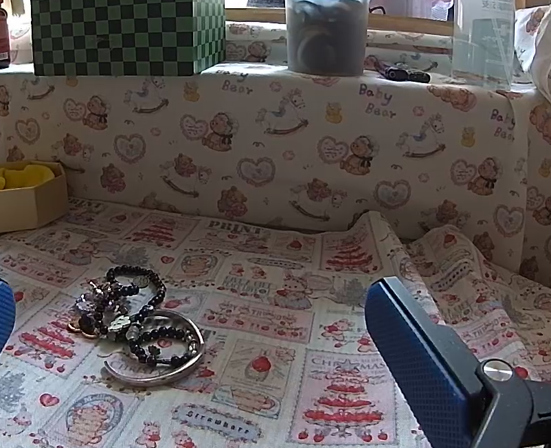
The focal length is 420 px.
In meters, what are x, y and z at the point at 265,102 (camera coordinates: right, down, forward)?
(-0.008, -0.110, 0.372)

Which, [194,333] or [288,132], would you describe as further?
[288,132]

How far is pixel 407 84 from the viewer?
1.169 ft

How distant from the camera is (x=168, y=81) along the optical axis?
37.0 centimetres

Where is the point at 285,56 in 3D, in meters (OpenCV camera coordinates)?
(0.016, -0.188, 0.453)

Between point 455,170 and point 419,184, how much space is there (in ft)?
0.129

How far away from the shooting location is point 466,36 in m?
0.380

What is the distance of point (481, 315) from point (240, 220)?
0.827ft

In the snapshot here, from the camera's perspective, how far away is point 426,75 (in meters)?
0.370

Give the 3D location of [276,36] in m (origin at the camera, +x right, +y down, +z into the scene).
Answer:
(0.007, -0.211, 0.448)

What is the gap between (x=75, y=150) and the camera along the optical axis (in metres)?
0.416

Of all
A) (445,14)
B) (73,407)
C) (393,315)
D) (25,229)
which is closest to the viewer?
(393,315)

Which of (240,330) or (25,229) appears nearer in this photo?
(240,330)

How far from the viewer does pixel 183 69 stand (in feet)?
1.126

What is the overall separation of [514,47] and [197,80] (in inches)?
13.83

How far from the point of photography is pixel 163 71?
345mm

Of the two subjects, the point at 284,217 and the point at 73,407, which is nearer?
the point at 73,407

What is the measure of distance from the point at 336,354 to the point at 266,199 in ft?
0.655

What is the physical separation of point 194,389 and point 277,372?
0.158ft

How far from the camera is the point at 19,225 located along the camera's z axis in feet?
1.108

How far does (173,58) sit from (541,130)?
361 millimetres

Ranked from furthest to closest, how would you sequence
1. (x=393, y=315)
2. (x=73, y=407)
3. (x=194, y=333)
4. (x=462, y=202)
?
(x=462, y=202) → (x=194, y=333) → (x=73, y=407) → (x=393, y=315)

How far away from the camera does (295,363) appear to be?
240mm
